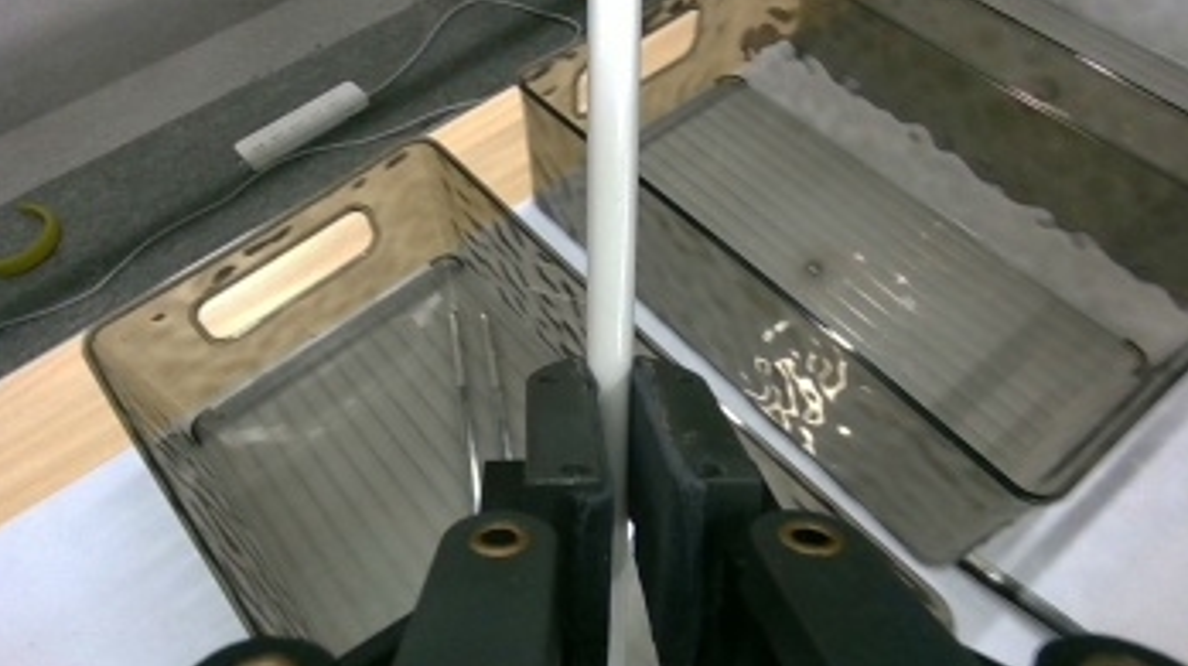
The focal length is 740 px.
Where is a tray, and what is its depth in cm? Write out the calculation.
Pixel: (957, 244)
Opposite edges: (740, 382), (1053, 44)
Size in the image = √((1053 − 740)² + (382 − 44)²) = 461 px
Physical size ≈ 20.4 cm
Depth = focal length × physical size / size in the image = 740 × 20.4 / 461 = 32.7 cm
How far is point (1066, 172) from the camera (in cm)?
30.4
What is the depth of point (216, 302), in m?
0.30
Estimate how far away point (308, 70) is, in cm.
150.7
